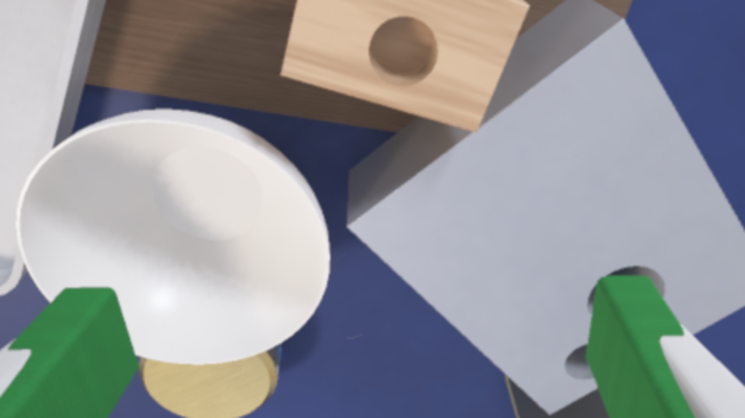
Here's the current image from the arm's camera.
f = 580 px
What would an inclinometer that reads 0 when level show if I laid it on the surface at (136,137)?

46 deg

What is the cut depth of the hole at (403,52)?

0.7 in

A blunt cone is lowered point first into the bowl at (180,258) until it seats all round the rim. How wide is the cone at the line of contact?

5.5 in

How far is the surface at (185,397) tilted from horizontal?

0 deg

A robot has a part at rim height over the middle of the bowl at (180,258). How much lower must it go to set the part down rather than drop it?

2.4 in

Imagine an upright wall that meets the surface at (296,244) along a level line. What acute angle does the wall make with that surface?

40 deg

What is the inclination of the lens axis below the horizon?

59 deg

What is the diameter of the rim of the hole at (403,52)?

1.1 in

